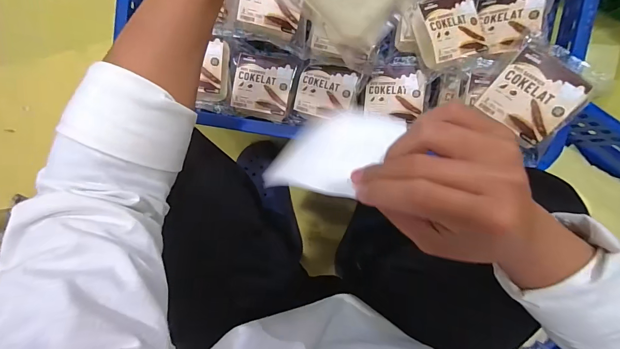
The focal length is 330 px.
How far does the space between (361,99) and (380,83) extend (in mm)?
38

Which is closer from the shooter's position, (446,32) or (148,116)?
(148,116)

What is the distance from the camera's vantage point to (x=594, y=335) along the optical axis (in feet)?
0.833

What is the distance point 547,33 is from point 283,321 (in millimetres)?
528

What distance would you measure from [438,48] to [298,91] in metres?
0.219

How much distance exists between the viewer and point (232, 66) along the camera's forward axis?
1.727 feet

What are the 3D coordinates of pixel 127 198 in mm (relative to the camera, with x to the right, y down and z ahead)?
(-135, 17, 242)

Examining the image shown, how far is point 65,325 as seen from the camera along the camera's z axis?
169 millimetres

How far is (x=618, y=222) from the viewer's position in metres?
0.702

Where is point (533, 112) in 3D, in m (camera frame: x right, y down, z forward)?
(0.272, -0.075, 0.399)

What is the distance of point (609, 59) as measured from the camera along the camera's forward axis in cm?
66.0

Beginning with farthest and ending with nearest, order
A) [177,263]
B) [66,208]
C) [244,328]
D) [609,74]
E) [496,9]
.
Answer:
[609,74] → [496,9] → [177,263] → [244,328] → [66,208]

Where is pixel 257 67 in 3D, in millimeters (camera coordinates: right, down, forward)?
(-85, -175, 532)

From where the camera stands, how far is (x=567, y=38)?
1.418ft

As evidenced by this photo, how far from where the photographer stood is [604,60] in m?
0.664

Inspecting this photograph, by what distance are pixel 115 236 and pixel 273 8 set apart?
1.307ft

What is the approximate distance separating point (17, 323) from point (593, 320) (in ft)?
1.250

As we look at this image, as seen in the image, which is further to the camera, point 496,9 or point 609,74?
point 609,74

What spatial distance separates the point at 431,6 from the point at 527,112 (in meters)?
0.198

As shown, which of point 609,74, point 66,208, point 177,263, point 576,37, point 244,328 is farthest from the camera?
point 609,74

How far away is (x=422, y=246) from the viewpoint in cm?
21.9

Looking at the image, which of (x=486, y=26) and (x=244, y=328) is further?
(x=486, y=26)

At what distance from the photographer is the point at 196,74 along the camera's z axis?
27.4 cm
